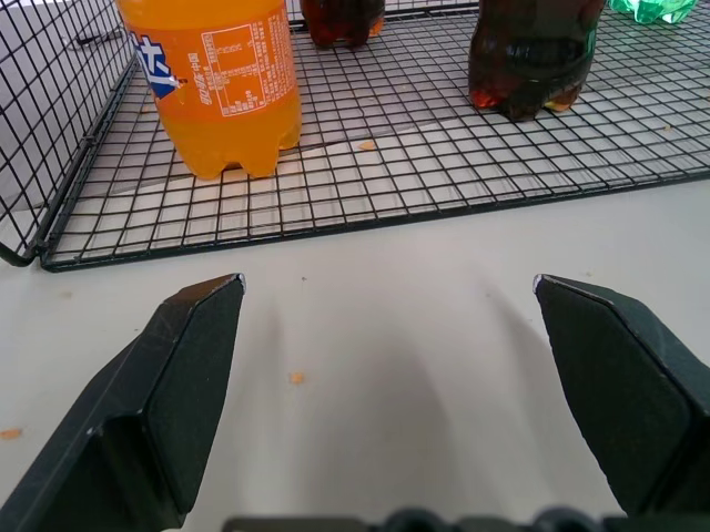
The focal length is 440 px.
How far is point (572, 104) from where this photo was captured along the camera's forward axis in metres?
0.252

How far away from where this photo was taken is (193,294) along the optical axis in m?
0.085

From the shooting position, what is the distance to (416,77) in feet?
0.941

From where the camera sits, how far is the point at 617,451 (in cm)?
7.3

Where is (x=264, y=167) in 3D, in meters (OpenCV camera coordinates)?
(-0.043, -0.048, 0.208)

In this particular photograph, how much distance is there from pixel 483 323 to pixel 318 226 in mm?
76

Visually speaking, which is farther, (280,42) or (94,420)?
(280,42)

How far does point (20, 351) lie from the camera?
0.147 metres

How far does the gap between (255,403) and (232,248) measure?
0.074 meters

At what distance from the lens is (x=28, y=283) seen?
0.170 metres

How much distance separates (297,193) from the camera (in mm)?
200

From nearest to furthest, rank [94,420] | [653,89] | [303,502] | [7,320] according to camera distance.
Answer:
[94,420], [303,502], [7,320], [653,89]

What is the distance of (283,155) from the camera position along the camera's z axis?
22.3cm

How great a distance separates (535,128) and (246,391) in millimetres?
202

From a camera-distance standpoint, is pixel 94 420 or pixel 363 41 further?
pixel 363 41

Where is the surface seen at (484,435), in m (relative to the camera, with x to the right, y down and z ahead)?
(0.035, 0.046, 0.119)

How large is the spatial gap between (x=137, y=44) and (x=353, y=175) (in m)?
0.105

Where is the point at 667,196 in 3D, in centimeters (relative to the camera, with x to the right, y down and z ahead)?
(13.9, -3.2, 19.3)

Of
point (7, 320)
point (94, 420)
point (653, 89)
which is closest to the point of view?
point (94, 420)

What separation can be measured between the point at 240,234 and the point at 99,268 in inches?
2.25

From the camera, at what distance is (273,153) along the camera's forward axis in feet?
0.675

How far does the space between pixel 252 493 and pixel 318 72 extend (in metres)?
0.267

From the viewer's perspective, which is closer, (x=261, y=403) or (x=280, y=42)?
(x=261, y=403)
